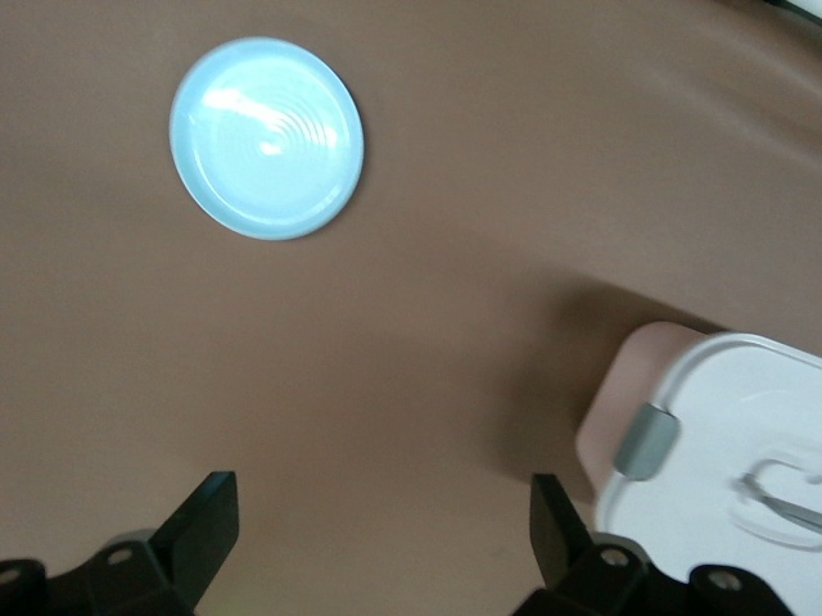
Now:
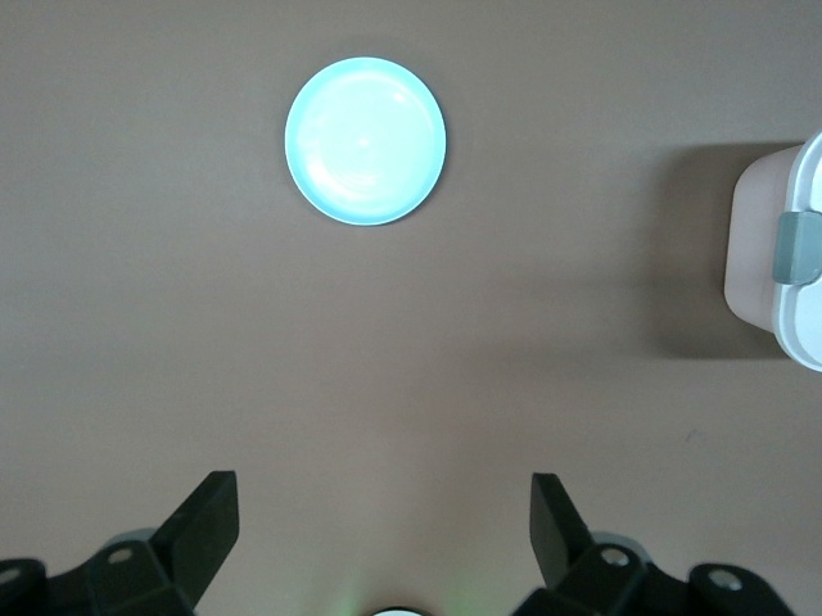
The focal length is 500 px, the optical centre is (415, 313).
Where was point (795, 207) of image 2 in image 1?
[657, 402]
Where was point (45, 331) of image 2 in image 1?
out of view
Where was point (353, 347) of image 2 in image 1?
[184, 350]
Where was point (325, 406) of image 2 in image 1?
[131, 400]
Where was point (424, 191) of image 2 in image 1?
[315, 219]
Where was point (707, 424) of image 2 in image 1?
[515, 545]
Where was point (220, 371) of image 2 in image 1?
[17, 321]
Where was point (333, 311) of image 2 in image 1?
[173, 304]
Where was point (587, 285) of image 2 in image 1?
[452, 377]
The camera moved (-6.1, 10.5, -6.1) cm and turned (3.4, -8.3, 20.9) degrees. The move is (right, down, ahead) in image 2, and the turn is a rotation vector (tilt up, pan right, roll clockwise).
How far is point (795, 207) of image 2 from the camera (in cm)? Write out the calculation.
In image 1: (657, 402)
Lens distortion: small
With the camera's turn undone = (657, 402) rotated by (-3.4, 8.3, -20.9) degrees = (778, 326)
Shift in y = 326 − 207 = 119 px
Pixels from centre = 326 − 313 = 13 px
Depth = (focal length × move down − pixels from centre × move ahead) ÷ shift = (500 × 10.5 − 13 × (-6.1)) ÷ 119 = (5250 − (-79.3)) ÷ 119 = 5329.3 ÷ 119 = 44.8 cm
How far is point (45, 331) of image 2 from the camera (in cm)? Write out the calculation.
In image 1: out of view, so can't triangulate
Depth ≈ 64.2 cm
